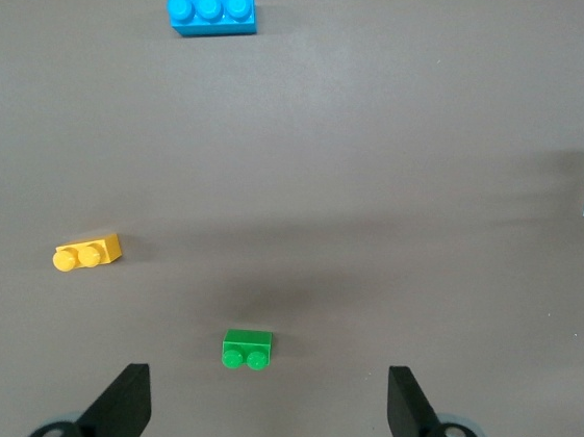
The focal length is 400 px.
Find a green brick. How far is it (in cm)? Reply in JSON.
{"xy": [247, 350], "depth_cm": 52.8}
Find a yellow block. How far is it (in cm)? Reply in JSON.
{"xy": [89, 254], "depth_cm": 48.5}
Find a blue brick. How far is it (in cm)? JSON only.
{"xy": [210, 13], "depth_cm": 43.7}
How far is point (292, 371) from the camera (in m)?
0.58
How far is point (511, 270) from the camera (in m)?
0.56
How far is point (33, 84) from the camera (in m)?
0.49
